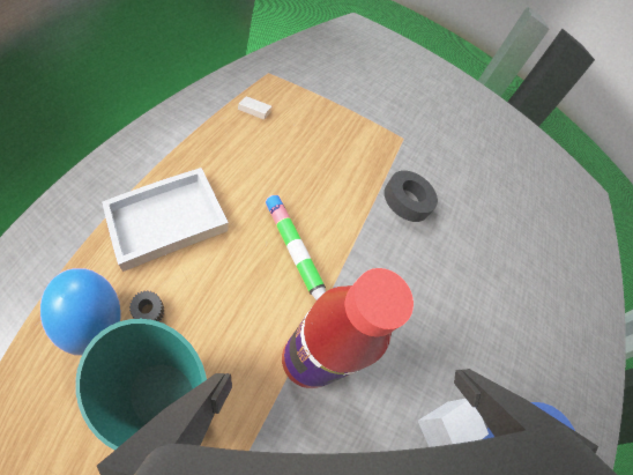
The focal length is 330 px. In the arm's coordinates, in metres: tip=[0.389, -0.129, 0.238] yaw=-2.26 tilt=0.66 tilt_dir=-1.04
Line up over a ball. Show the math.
Ball: pixel (77, 309)
Going straight down, the gripper lands at: (287, 403)
Error right in the picture ≈ -0.157 m
Error up in the picture ≈ 0.040 m
Picture right, in the arm's axes = (cos(yaw), sin(yaw)) = (cos(-2.26), sin(-2.26)) = (-0.636, -0.772)
Picture up, in the arm's axes = (-sin(yaw), cos(yaw)) = (0.772, -0.636)
Move = error right · picture right + error up · picture up = -0.157 · (-0.636, -0.772) + 0.040 · (0.772, -0.636) = (0.131, 0.096) m
Goal = tip + move = (0.389, -0.129) + (0.131, 0.096) = (0.520, -0.033) m
Length of the move = √(0.131² + 0.096²) = 0.162 m
Lined up already (within 0.02 m)? 0.162 ≥ 0.02, so no
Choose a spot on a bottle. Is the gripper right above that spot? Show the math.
Bottle: pixel (347, 328)
Going straight down, the gripper lands at: (287, 403)
Error right in the picture ≈ 0.008 m
Error up in the picture ≈ 0.028 m
Picture right, in the arm's axes = (cos(yaw), sin(yaw)) = (cos(-2.26), sin(-2.26)) = (-0.636, -0.772)
Picture up, in the arm's axes = (-sin(yaw), cos(yaw)) = (0.772, -0.636)
Move = error right · picture right + error up · picture up = 0.008 · (-0.636, -0.772) + 0.028 · (0.772, -0.636) = (0.017, -0.024) m
Goal = tip + move = (0.389, -0.129) + (0.017, -0.024) = (0.406, -0.153) m
Length of the move = √(0.017² + (-0.024)²) = 0.029 m
Lined up (within 0.02 m)? 0.029 ≥ 0.02, so no
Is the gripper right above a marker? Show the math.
Marker: pixel (296, 246)
Going straight down, the gripper lands at: (287, 403)
Error right in the picture ≈ 0.001 m
Error up in the picture ≈ 0.138 m
Picture right, in the arm's axes = (cos(yaw), sin(yaw)) = (cos(-2.26), sin(-2.26)) = (-0.636, -0.772)
Picture up, in the arm's axes = (-sin(yaw), cos(yaw)) = (0.772, -0.636)
Move = error right · picture right + error up · picture up = 0.001 · (-0.636, -0.772) + 0.138 · (0.772, -0.636) = (0.106, -0.089) m
Goal = tip + move = (0.389, -0.129) + (0.106, -0.089) = (0.495, -0.218) m
Length of the move = √(0.106² + (-0.089)²) = 0.138 m
Lined up (within 0.02 m)? 0.138 ≥ 0.02, so no
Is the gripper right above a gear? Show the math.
Gear: pixel (143, 302)
Going straight down, the gripper lands at: (287, 403)
Error right in the picture ≈ -0.127 m
Error up in the picture ≈ 0.070 m
Picture right, in the arm's axes = (cos(yaw), sin(yaw)) = (cos(-2.26), sin(-2.26)) = (-0.636, -0.772)
Picture up, in the arm's axes = (-sin(yaw), cos(yaw)) = (0.772, -0.636)
Move = error right · picture right + error up · picture up = -0.127 · (-0.636, -0.772) + 0.070 · (0.772, -0.636) = (0.135, 0.054) m
Goal = tip + move = (0.389, -0.129) + (0.135, 0.054) = (0.524, -0.075) m
Length of the move = √(0.135² + 0.054²) = 0.145 m
Lined up (within 0.02 m)? 0.145 ≥ 0.02, so no
